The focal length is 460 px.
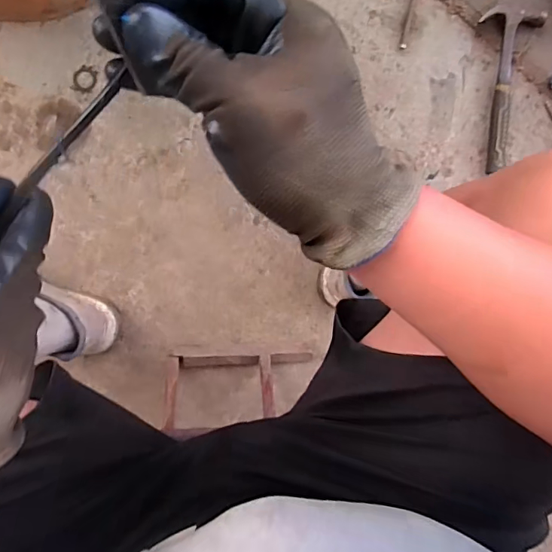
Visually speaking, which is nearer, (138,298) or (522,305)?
(522,305)

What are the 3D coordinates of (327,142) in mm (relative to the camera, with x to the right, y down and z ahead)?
(22, -57, 189)

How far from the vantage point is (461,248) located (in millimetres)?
220

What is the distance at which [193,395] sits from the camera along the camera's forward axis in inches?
34.05

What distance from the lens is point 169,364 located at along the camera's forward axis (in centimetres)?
81.7

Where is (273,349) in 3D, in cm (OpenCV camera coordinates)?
(-0.4, 13.2, 86.4)

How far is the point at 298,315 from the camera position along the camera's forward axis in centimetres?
87.8

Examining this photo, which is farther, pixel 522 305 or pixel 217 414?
pixel 217 414

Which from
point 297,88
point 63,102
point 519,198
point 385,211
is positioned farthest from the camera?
point 63,102

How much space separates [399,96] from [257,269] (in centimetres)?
44.2

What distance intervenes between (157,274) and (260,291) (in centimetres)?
19.5

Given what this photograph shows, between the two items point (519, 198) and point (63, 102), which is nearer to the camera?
point (519, 198)

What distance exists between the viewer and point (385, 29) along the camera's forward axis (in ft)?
2.811

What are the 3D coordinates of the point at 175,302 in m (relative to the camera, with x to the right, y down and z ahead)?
(-0.187, 0.046, 0.861)

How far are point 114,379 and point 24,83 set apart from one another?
1.847ft

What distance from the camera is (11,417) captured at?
249mm

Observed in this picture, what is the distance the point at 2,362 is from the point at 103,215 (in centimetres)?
64.7

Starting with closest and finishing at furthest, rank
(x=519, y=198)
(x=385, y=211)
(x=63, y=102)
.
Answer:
(x=385, y=211)
(x=519, y=198)
(x=63, y=102)

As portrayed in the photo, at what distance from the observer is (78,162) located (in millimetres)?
817

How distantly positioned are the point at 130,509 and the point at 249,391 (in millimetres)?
478

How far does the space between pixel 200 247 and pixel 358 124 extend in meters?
0.680

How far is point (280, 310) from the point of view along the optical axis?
870mm

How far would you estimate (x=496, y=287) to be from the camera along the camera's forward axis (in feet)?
0.733
